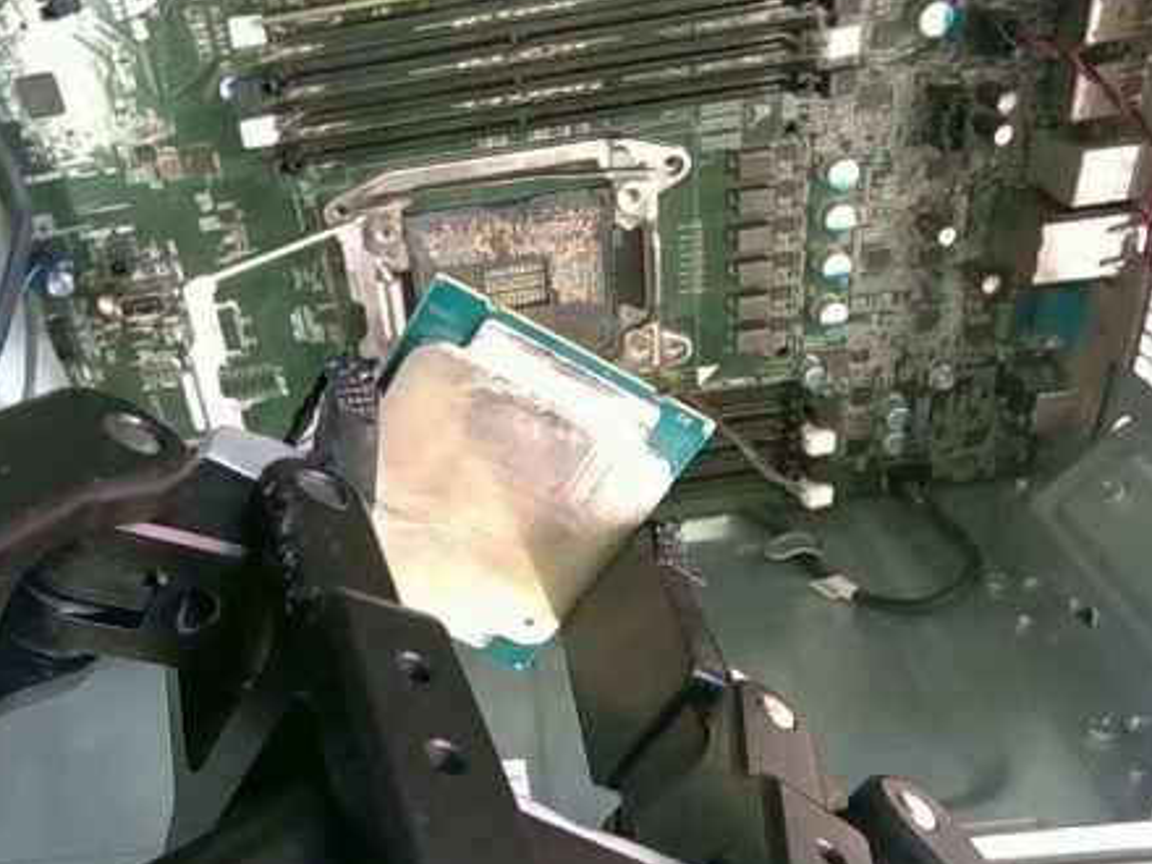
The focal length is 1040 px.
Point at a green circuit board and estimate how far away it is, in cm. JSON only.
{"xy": [216, 100], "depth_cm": 27.9}
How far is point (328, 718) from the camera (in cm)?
8.3
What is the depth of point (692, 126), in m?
0.280
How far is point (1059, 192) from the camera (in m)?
0.269
